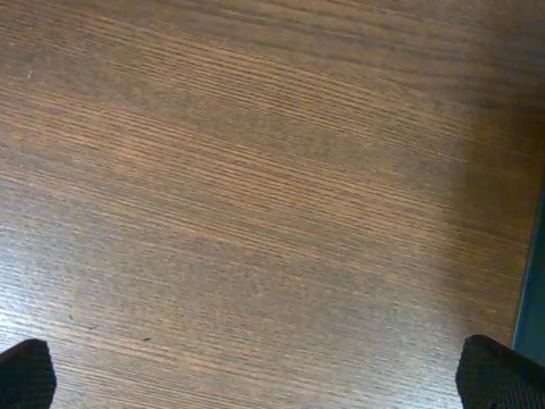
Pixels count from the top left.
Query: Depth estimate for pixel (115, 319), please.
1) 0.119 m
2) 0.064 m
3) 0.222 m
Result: 3
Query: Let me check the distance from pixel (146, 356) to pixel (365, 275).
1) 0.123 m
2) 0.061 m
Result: 1
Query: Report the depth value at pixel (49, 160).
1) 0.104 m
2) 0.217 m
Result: 2
